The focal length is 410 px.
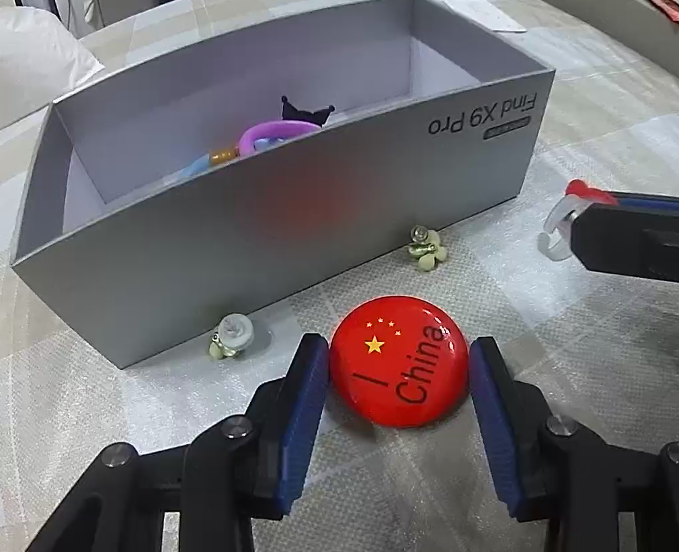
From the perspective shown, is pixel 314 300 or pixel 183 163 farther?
pixel 183 163

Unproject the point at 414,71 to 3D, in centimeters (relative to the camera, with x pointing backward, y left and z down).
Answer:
(-20.1, -3.8, -11.0)

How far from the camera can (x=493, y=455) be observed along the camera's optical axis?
8.3 cm

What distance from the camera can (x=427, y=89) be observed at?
0.198 m

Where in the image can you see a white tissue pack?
[10, 65]

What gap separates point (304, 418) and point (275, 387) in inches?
0.41

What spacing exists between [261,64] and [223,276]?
0.347 ft

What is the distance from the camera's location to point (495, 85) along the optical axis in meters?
0.112

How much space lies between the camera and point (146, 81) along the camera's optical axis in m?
0.152

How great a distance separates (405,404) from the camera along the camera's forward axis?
0.371ft

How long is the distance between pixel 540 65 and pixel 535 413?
0.117 metres

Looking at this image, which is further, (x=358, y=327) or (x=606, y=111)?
(x=606, y=111)

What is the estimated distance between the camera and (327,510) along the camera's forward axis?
107mm

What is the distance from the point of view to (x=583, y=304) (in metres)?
0.136

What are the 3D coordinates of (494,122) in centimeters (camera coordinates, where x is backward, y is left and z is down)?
(-12.5, -5.1, -5.1)

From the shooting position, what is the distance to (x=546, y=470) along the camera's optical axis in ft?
0.215

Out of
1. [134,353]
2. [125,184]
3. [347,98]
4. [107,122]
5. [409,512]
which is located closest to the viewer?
[409,512]

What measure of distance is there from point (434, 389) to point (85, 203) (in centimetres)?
15.8
